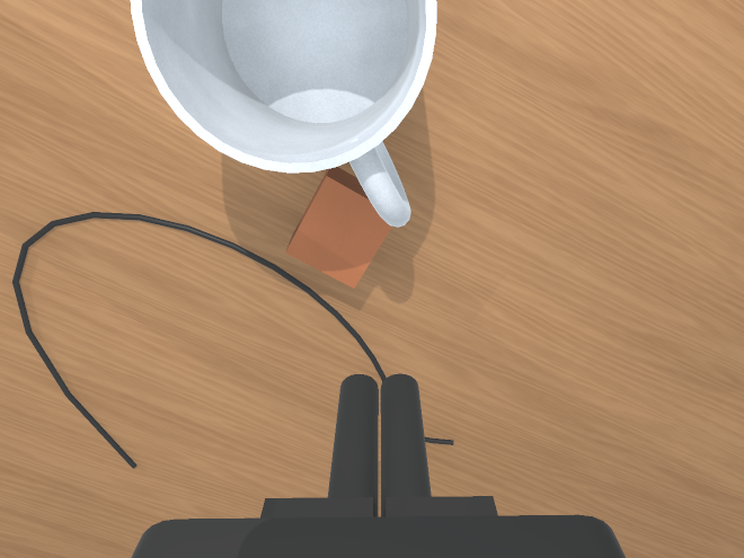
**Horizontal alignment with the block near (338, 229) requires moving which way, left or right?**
left

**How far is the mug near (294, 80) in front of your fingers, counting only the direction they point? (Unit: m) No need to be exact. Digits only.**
0.12

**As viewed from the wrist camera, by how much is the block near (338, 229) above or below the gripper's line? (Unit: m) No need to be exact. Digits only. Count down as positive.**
-0.02

